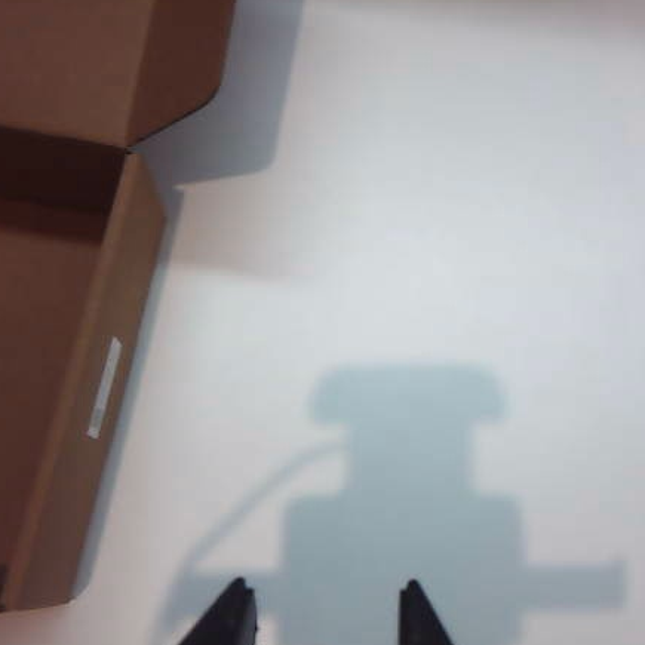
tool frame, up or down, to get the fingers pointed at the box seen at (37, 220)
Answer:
down
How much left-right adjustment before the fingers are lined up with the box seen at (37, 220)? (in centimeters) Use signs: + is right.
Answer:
-17.5
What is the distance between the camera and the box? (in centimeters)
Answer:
34.0
